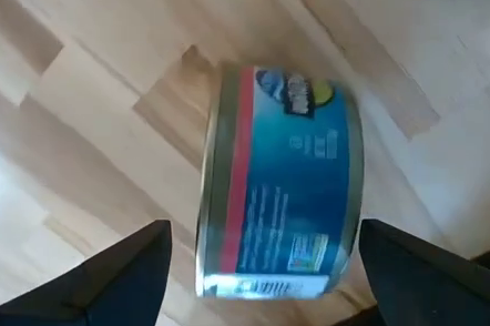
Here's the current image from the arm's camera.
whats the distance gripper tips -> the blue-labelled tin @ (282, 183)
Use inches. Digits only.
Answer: 0.8
